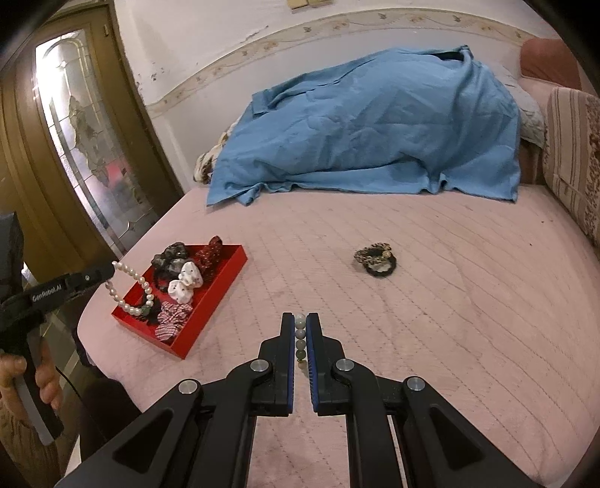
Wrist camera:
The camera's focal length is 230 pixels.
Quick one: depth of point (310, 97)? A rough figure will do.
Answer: 0.65 metres.
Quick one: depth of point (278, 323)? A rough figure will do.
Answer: 0.32 metres.
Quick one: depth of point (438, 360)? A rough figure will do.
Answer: 0.21 metres.
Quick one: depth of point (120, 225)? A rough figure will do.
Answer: 0.94 metres.
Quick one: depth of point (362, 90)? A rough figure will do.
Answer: 0.48 metres.
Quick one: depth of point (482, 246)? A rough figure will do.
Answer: 0.30 metres.
